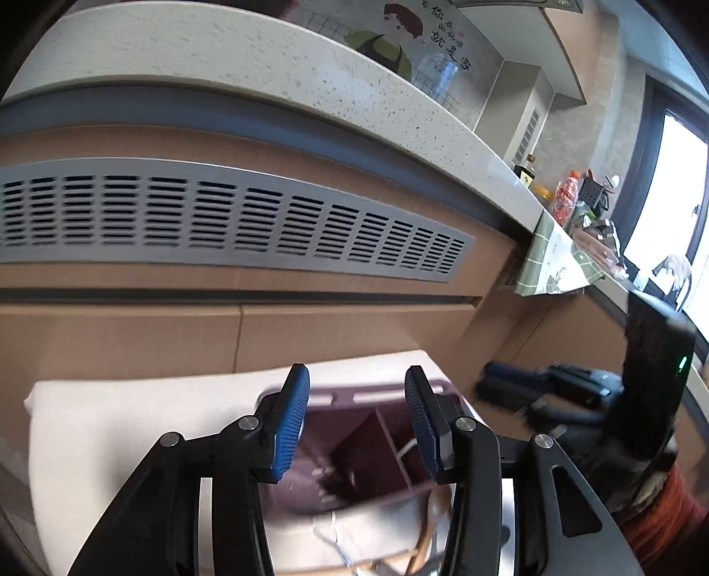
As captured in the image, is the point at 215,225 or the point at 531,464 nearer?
the point at 531,464

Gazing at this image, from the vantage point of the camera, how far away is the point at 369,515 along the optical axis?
20.4 cm

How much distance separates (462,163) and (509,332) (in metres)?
0.716

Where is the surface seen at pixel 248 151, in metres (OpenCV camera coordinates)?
(-0.075, -0.104, 0.161)

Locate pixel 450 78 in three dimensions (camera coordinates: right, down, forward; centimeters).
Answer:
(34.9, -80.7, 70.5)

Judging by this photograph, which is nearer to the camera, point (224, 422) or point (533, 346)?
point (224, 422)

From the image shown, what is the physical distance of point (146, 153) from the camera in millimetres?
121

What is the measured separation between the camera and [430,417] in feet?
0.262

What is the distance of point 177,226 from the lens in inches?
6.47

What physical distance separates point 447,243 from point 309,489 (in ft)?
1.059

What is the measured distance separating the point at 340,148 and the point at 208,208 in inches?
4.41

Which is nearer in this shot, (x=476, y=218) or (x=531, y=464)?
(x=531, y=464)

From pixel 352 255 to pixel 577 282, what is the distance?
0.671 metres

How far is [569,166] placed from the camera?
0.747m

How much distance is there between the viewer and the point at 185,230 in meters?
0.169

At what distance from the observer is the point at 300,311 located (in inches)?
11.30

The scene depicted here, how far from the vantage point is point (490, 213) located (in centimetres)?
34.8

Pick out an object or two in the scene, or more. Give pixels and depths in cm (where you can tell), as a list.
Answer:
- inner partition (390,437)
- speckled countertop (222,58)
- grey vent grille (231,222): 18.7 cm
